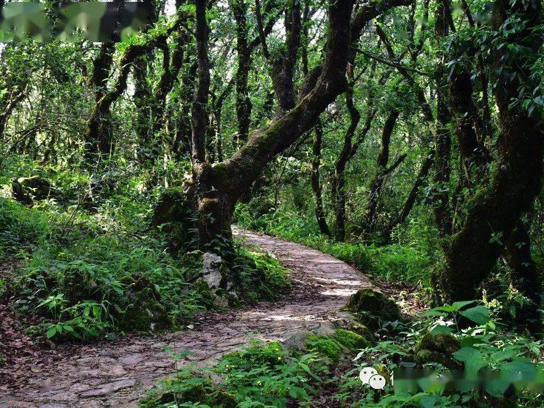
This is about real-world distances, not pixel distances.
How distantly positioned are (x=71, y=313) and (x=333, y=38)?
6.61m

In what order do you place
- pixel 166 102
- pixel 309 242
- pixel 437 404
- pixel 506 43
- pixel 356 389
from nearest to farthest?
pixel 437 404 → pixel 356 389 → pixel 506 43 → pixel 166 102 → pixel 309 242

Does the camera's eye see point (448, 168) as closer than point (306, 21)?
Yes

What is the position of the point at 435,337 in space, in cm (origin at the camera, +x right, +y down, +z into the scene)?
(138, 113, 387)

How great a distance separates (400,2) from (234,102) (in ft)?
30.1

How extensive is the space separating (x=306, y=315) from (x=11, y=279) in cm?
391

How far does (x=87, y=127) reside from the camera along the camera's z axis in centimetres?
1074

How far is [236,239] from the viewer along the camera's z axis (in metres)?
9.17

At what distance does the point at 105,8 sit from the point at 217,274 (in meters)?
6.27

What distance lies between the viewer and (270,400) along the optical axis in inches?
134

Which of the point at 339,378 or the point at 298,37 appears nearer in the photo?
the point at 339,378

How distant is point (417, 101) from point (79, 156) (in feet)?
26.1

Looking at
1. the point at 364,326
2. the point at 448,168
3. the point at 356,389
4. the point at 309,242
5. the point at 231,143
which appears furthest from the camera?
the point at 231,143

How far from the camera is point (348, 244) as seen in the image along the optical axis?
13614 mm

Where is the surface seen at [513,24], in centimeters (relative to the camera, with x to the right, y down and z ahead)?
(274, -204, 523)

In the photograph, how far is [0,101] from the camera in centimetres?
1253

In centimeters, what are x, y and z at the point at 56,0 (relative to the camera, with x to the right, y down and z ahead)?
(-161, -152, 343)

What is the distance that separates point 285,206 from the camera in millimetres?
18905

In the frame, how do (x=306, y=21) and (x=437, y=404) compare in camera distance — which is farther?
(x=306, y=21)

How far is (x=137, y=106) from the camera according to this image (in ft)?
37.6

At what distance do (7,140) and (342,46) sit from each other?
9.68m

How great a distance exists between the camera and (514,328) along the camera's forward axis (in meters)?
5.70

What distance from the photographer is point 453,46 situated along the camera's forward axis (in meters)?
6.04
